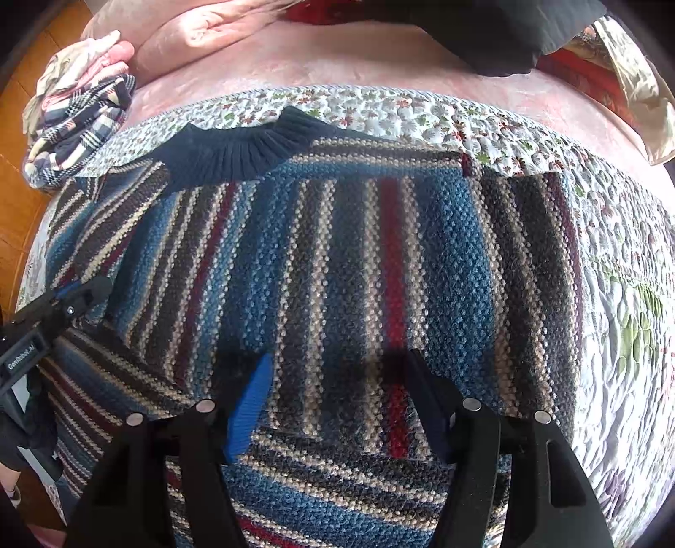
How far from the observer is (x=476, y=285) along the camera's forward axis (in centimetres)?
11.4

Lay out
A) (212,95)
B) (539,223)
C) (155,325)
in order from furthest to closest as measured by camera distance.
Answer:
1. (212,95)
2. (155,325)
3. (539,223)

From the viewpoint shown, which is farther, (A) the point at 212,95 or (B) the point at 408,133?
(A) the point at 212,95

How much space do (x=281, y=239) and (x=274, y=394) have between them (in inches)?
3.32

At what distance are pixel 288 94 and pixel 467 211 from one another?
0.759 ft

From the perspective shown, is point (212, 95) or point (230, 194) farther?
point (212, 95)

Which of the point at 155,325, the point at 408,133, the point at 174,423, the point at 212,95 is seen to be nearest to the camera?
the point at 174,423

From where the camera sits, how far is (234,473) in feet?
0.381

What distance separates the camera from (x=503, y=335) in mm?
104

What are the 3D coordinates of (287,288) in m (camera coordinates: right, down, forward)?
(-0.026, 0.000, 0.134)

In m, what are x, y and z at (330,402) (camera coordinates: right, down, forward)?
(-0.003, 0.053, 0.112)

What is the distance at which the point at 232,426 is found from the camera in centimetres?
6.8

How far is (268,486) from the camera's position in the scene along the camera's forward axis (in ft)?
0.363

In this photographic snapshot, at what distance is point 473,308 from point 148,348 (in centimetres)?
18.8

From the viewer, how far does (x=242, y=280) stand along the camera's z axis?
0.457 ft

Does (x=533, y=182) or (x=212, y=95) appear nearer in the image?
(x=533, y=182)

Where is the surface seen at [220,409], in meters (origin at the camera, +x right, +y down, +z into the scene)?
(-0.038, 0.040, 0.072)

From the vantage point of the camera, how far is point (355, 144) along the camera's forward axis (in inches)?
6.56

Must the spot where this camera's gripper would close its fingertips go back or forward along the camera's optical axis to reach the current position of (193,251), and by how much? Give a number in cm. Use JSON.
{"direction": "forward", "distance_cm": 2.2}

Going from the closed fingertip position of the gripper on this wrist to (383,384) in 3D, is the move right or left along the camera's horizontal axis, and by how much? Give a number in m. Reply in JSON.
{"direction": "right", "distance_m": 0.020}

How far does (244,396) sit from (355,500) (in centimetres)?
8.7

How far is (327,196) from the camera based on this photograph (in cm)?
14.8

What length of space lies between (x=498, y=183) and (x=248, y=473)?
0.736 ft

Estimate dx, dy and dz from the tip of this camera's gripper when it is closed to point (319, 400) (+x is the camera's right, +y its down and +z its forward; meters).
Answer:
(-0.010, 0.016, -0.017)

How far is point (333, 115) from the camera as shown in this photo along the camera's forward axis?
7.93 inches

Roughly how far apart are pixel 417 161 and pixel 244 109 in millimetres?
202

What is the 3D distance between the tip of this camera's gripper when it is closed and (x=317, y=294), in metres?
0.035
